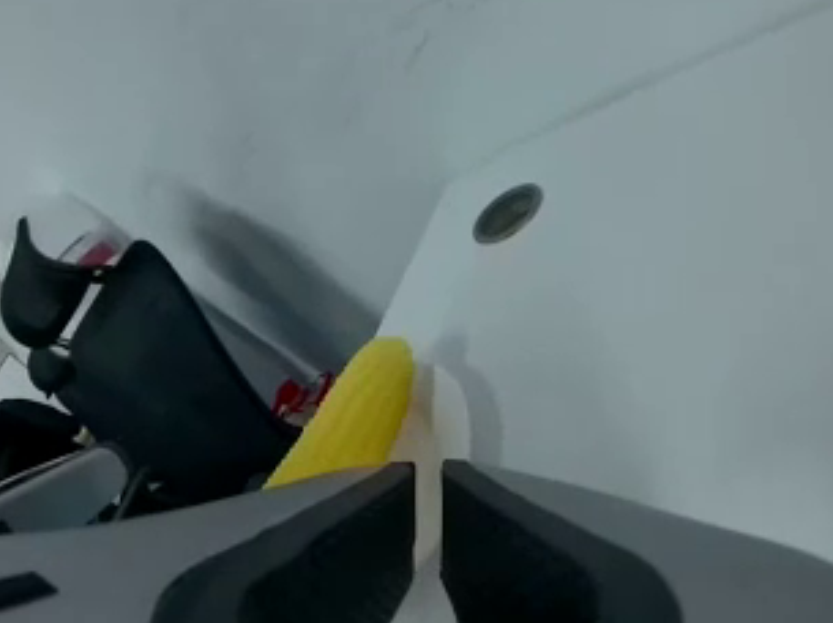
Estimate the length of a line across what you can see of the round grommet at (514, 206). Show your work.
Physical size ≈ 7.2 cm
Opposite edges: (478, 243), (536, 185)
Size in the image = √((536 - 478)² + (243 - 185)²) = 82 px
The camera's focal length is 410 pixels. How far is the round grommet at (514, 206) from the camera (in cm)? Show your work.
Depth = focal length × physical size / size in the image = 410 × 7.2 / 82 = 36.0 cm
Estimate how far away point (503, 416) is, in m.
0.21
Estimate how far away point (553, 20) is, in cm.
33.0
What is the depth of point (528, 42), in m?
0.35
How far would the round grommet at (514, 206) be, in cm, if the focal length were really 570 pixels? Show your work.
Depth = focal length × physical size / size in the image = 570 × 7.2 / 82 = 50.0 cm
